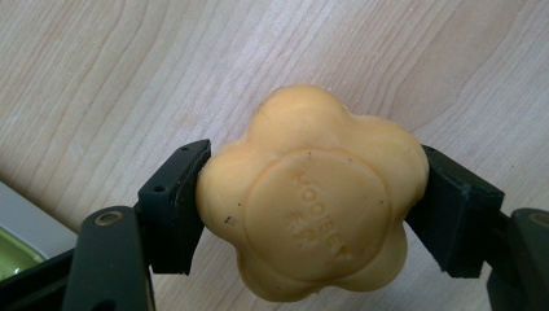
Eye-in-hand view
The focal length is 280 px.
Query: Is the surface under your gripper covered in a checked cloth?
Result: No, it's bare wood grain.
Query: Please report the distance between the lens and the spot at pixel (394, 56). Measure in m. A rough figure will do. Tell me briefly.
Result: Maybe 0.12 m.
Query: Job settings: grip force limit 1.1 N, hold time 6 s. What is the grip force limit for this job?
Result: 1.1 N
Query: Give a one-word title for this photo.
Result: Grasp
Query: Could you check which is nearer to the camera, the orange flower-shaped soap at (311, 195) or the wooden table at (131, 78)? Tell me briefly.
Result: Pretty sure it's the orange flower-shaped soap.
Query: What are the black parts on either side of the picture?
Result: They are the fingers of your gripper.
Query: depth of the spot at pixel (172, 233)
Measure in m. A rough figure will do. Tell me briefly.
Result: Looks like 0.07 m.
